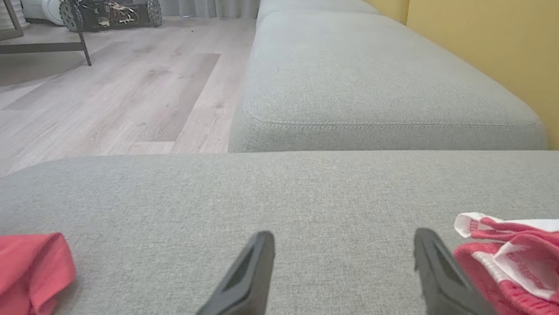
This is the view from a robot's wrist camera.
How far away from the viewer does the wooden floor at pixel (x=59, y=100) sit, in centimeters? 163.0 cm
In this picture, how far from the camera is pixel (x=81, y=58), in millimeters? 2239 mm
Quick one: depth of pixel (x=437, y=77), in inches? 26.2 in
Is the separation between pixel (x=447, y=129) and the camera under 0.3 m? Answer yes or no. No
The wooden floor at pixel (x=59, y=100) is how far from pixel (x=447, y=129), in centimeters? 158.8 cm
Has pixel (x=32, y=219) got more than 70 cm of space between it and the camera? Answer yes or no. No
